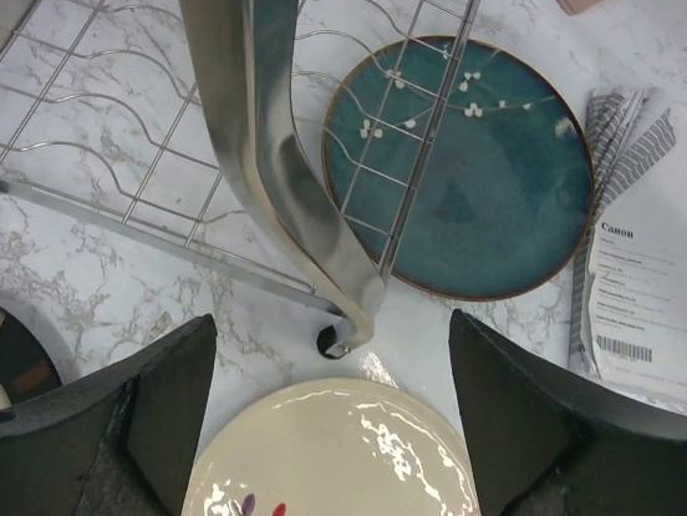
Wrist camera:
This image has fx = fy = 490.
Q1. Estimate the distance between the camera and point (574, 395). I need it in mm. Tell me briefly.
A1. Looks like 85 mm.

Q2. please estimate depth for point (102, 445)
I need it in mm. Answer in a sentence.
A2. I'd say 77 mm.

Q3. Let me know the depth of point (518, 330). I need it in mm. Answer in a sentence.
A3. It's 371 mm away.

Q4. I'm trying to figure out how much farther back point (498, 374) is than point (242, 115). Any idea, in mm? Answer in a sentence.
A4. Point (498, 374) is 22 mm farther back.

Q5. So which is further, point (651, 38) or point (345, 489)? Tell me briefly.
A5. Point (651, 38), I'd say.

